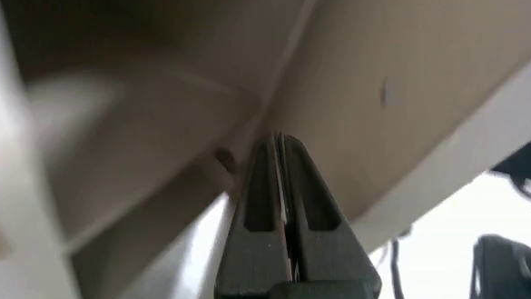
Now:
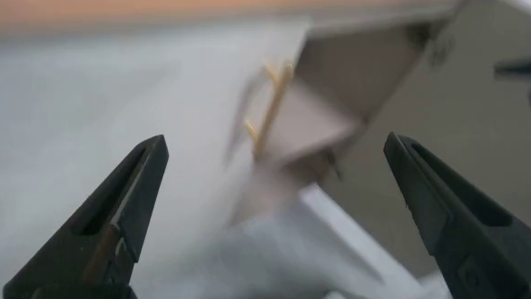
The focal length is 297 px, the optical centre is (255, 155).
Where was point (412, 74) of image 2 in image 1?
[294, 21]
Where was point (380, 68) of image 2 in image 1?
[250, 22]
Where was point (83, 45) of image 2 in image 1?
out of view
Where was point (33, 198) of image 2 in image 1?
out of view
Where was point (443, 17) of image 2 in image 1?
out of view
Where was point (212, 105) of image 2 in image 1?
out of view
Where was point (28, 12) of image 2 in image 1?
out of view
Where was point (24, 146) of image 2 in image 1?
out of view
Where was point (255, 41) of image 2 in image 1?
out of view
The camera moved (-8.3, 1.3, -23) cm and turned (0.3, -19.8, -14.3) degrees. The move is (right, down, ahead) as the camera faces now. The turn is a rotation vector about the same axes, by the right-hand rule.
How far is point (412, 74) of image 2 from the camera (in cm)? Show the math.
In image 1: (294, 21)
Lens distortion: small
Corrected for the turn = (294, 21) rotated by (-0.3, 19.8, 14.3) degrees = (445, 34)
Parallax in y = 34 − 74 = -40 px
Pixels from centre = 34 − 155 = -121 px
Depth = (focal length × move down − pixels from centre × move ahead) ÷ parallax = (297 × 1.3 − (-121) × (-23)) ÷ (-40) = (386.1 − 2783) ÷ (-40) = -2396.9 ÷ (-40) = 59.9 cm
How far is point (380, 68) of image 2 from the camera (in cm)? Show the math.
In image 1: (250, 22)
Lens distortion: small
Corrected for the turn = (250, 22) rotated by (-0.3, 19.8, 14.3) degrees = (392, 30)
Parallax in y = 30 − 68 = -38 px
Pixels from centre = 30 − 155 = -125 px
Depth = (focal length × move down − pixels from centre × move ahead) ÷ parallax = (297 × 1.3 − (-125) × (-23)) ÷ (-38) = (386.1 − 2875) ÷ (-38) = -2488.9 ÷ (-38) = 65.5 cm
